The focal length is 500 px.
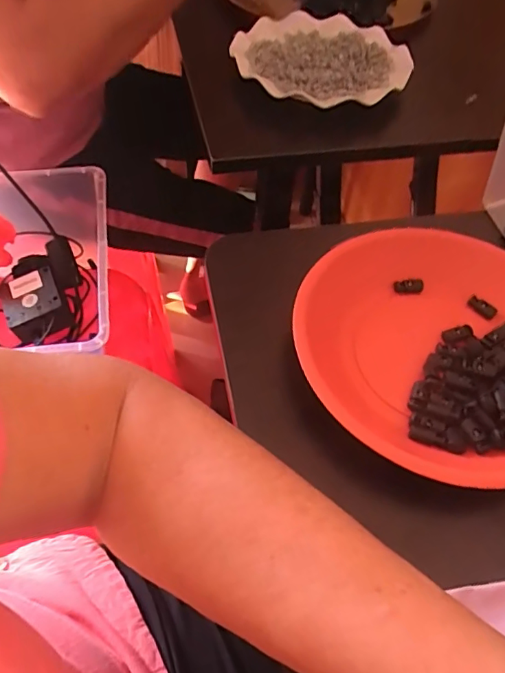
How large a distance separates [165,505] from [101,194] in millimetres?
521

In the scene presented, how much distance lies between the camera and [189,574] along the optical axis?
20.9 centimetres

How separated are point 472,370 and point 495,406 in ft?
0.11

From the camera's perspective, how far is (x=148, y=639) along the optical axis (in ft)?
1.09

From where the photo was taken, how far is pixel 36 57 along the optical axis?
0.60 meters

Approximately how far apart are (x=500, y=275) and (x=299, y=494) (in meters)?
0.25

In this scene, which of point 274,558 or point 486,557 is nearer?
point 274,558

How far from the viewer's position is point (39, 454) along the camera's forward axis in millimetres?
200

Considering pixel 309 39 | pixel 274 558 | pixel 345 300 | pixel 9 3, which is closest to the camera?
pixel 274 558

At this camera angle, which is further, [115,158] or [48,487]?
[115,158]

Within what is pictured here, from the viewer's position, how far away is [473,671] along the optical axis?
0.16 metres

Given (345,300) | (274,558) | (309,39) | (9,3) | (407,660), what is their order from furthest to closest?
(309,39) > (9,3) > (345,300) > (274,558) > (407,660)

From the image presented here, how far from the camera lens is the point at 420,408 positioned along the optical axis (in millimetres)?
306

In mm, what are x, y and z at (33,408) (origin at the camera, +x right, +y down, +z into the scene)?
(-91, 30, 204)

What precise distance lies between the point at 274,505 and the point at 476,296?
0.805ft

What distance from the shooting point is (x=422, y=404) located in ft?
1.01

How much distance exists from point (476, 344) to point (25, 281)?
55.5 centimetres

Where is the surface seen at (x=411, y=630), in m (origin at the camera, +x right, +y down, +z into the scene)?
(0.056, 0.104, 0.172)

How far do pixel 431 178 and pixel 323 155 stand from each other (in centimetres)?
21.9

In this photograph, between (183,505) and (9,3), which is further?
(9,3)

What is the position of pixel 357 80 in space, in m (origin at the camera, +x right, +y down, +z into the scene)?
(0.106, -0.259, 0.512)

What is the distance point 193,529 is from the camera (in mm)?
209

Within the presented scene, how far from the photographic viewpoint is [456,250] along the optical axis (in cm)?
37.8
